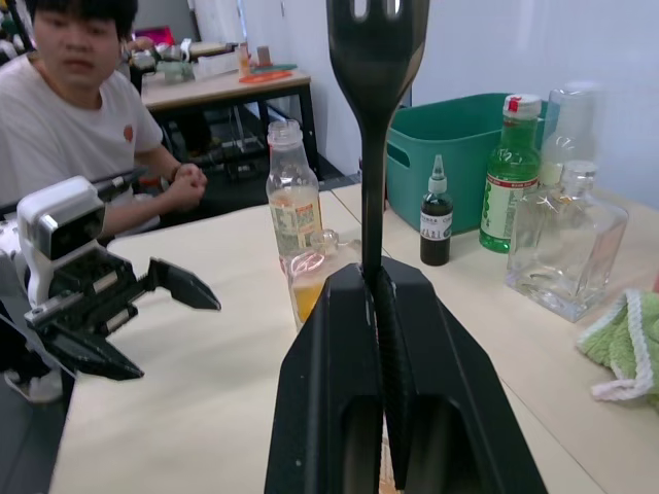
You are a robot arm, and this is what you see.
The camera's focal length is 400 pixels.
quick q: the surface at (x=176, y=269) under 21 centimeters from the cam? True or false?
False

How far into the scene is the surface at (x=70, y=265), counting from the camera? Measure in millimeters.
285 millimeters

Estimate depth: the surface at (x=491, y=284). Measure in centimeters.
49.2 centimeters

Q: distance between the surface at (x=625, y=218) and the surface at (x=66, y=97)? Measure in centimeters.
102.6 centimeters

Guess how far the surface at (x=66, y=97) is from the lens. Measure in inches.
34.2 inches

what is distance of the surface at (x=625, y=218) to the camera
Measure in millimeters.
387 millimeters

